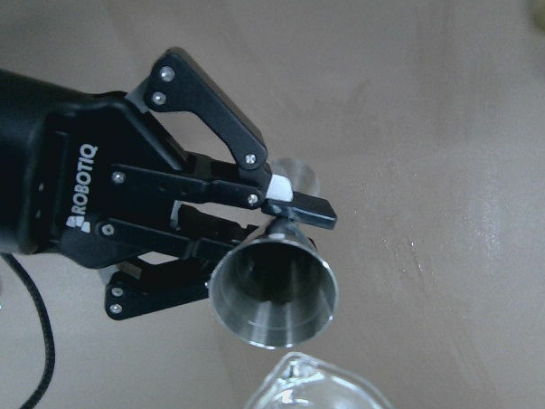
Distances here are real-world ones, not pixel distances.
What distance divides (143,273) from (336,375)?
285mm

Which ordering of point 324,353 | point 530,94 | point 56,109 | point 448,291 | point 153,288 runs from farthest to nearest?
point 324,353 > point 448,291 > point 530,94 > point 153,288 > point 56,109

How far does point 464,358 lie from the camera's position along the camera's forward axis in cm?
40.3

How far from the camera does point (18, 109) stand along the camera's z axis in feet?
0.495

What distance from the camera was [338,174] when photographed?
1.249ft

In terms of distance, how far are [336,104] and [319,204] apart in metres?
0.190

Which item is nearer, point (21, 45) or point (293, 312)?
point (293, 312)

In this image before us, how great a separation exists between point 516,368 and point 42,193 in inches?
16.98

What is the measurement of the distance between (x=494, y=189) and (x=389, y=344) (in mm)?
176

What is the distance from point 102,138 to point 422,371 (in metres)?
0.379

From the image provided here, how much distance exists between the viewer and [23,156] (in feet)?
0.497

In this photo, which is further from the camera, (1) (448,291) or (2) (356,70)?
(1) (448,291)

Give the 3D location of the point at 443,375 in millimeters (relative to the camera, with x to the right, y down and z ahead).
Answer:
(168, 168, 409)

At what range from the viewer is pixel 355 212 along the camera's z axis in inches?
15.20

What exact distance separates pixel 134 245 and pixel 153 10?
0.272 meters

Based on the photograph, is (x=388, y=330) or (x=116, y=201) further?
(x=388, y=330)

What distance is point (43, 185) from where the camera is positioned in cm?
16.1

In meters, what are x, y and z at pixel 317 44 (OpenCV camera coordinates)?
(0.039, -0.137, 0.360)

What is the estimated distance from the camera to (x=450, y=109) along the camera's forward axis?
1.169ft

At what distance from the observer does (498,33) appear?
13.36 inches

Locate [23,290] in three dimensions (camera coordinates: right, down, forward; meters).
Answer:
(-0.269, 0.092, 0.451)

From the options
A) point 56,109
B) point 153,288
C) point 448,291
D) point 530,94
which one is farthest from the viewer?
point 448,291

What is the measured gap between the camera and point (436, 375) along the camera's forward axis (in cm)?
41.0
